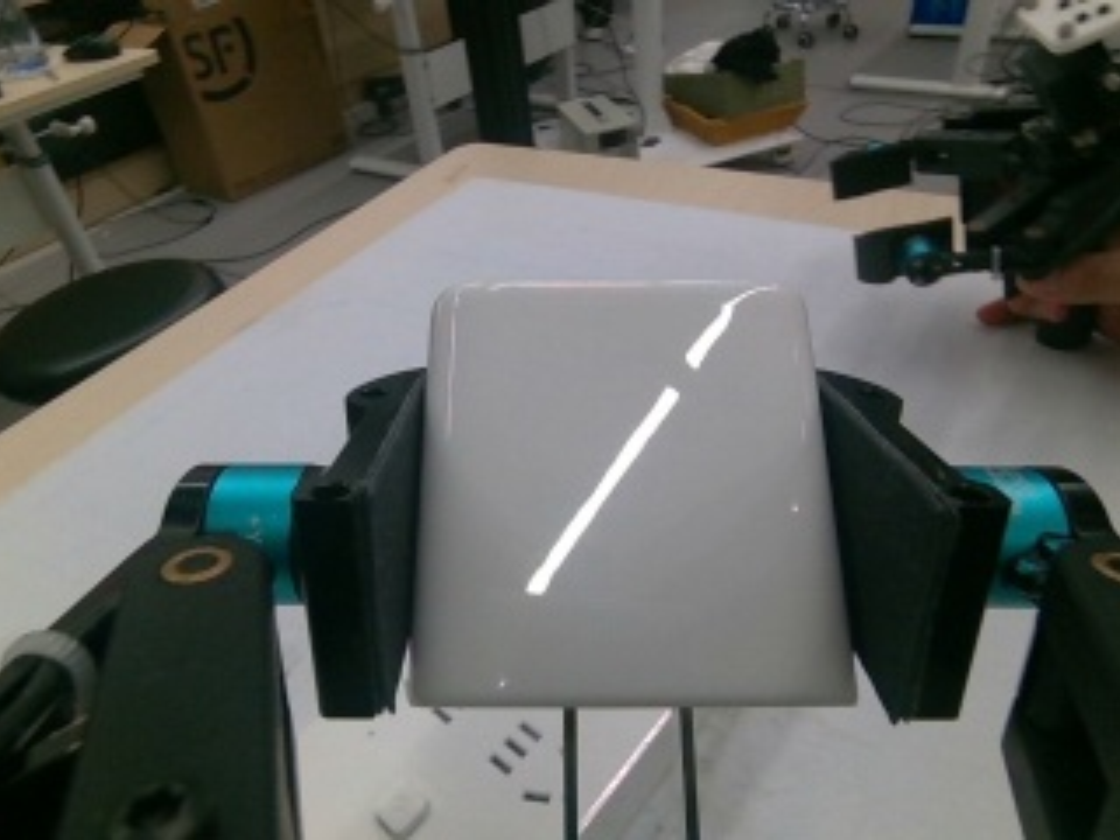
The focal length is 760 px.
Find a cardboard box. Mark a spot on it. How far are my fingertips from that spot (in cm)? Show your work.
Where the fingertips would meet: pixel (611, 470), depth ≈ 11.4 cm
Cardboard box: pixel (239, 82), depth ≈ 236.3 cm
Forward = object depth - fingertip depth = 236.3 - 11.4 = 224.9 cm
Right of the fingertips ≈ -97.1 cm
Down from the fingertips ≈ -106.5 cm
Straight-line distance = √(forward² + right² + down²) = √(224.9² + (-97.1)² + (-106.5)²) = 267.1 cm
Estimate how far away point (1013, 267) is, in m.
0.332
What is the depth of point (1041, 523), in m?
0.069
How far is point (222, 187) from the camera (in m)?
2.440
